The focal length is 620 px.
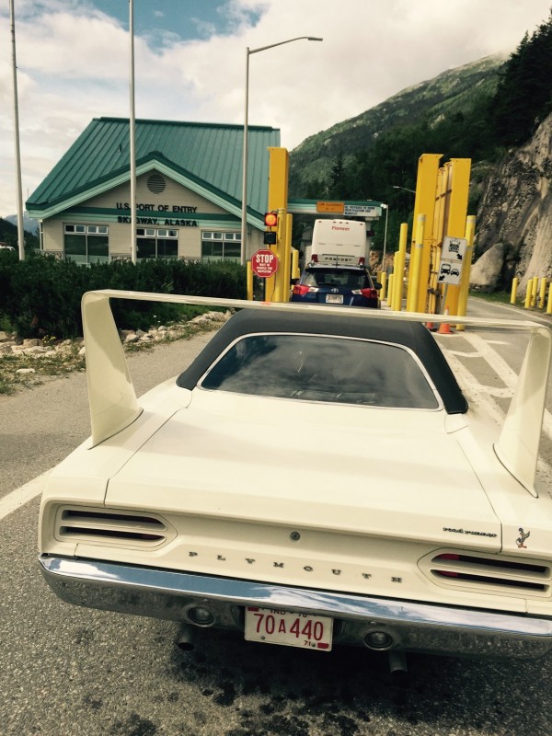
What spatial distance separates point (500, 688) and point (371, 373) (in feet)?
5.24

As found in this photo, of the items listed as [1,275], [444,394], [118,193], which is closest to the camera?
[444,394]

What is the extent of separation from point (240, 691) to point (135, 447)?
3.52 ft

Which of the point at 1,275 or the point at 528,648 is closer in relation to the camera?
the point at 528,648

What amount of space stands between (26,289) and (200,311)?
579 cm

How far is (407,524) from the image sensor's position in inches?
83.9

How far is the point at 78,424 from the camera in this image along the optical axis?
6551 mm

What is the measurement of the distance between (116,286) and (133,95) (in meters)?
12.7

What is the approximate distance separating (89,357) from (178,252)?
111 feet

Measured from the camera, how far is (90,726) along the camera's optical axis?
2.26m

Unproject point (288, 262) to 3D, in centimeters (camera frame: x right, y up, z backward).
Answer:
(42, 360, -2111)

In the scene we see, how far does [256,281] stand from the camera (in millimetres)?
25688

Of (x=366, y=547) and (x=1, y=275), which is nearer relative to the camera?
(x=366, y=547)

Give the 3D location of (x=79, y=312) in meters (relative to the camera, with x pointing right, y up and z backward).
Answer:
(-4.02, 1.14, -12.66)

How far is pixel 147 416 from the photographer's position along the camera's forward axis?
2.99m

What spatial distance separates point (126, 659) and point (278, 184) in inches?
772

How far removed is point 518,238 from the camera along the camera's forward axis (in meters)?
40.8

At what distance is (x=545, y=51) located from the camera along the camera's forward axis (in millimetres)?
56938

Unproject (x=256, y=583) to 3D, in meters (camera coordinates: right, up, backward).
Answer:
(-0.07, -0.77, -2.21)

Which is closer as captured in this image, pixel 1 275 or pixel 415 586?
pixel 415 586

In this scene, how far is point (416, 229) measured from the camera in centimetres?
1670

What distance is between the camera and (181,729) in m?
2.27

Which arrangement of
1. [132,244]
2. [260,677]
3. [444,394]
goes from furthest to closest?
[132,244], [444,394], [260,677]
